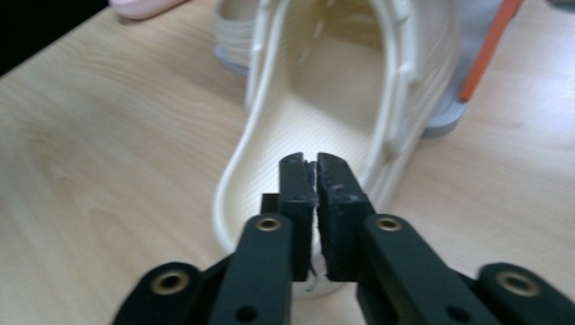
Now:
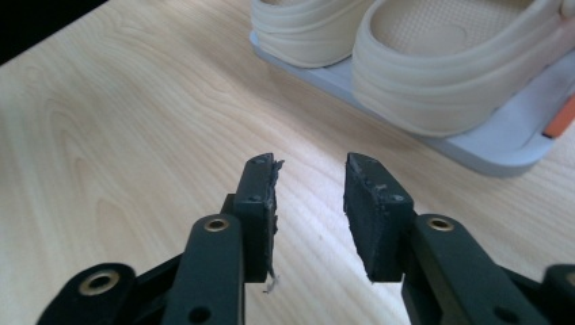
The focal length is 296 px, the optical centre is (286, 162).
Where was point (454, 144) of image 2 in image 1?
hidden
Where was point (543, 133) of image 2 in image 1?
[460, 99]
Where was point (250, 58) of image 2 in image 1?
[217, 71]
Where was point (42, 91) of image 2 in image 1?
[13, 122]
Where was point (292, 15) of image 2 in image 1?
[252, 28]
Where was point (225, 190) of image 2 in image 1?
[212, 182]
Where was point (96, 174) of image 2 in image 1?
[85, 188]
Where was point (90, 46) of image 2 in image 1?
[57, 76]
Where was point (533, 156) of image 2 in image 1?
[454, 116]
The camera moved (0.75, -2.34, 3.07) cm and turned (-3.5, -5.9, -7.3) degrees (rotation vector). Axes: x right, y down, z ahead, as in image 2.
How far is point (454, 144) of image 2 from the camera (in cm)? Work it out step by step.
In image 1: hidden, so can't triangulate
Estimated depth ≈ 16.8 cm
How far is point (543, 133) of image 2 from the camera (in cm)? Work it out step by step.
In image 1: (460, 99)
Lens distortion: small
With the camera's turn undone = (460, 99) rotated by (3.5, 5.9, 7.3) degrees = (515, 101)
Shift in y = 101 - 133 = -32 px
Pixels from centre = 101 - 162 = -61 px
Depth = (focal length * move down - pixels from centre * move ahead) / shift = (296 * (-2.34) - (-61) * 3.07) / (-32) = (-692.64 - (-187.27)) / (-32) = -505.37 / (-32) = 15.8 cm
